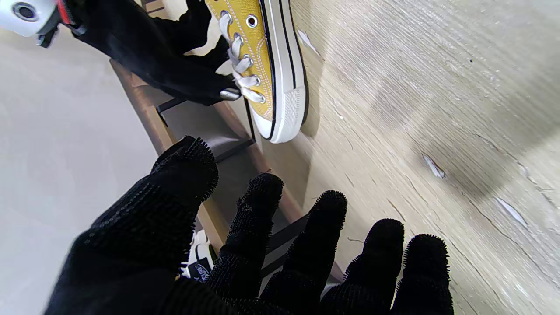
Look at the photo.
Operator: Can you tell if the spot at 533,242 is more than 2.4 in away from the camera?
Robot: Yes
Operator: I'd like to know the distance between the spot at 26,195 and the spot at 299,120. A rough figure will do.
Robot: Approx. 24 in
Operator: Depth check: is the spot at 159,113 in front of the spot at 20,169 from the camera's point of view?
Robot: Yes
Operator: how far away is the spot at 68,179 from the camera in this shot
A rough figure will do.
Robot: Approx. 21 in
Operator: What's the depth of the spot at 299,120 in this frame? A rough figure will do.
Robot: Approx. 10 in
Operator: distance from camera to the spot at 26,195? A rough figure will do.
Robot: Approx. 20 in
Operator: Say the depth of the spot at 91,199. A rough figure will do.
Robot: Approx. 20 in
